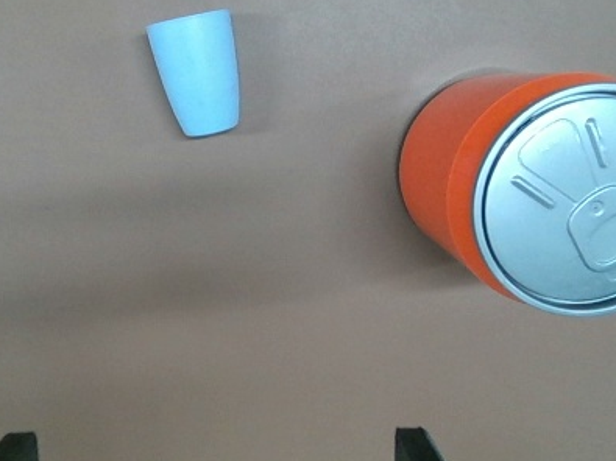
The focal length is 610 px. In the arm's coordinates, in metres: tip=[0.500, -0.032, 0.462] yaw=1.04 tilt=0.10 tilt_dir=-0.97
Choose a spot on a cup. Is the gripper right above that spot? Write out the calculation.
Cup: at (194, 72)
Spot straight below the gripper: (262, 184)
Gap right in the image ~ -0.058 m
Gap up in the image ~ 0.109 m
Image right, in the arm's axes = (cos(yaw), sin(yaw)) = (cos(1.04), sin(1.04)) = (0.506, 0.862)
Image up, in the arm's axes = (-sin(yaw), cos(yaw)) = (-0.862, 0.506)
Move = gap right * image right + gap up * image up = -0.058 * (0.506, 0.862) + 0.109 * (-0.862, 0.506) = (-0.123, 0.005) m
New position = tip + move = (0.500, -0.032) + (-0.123, 0.005) = (0.377, -0.027) m
Length of the move = sqrt((-0.123)**2 + 0.005**2) = 0.123 m
Lined up (within 0.02 m)? 0.123 >= 0.02, so no
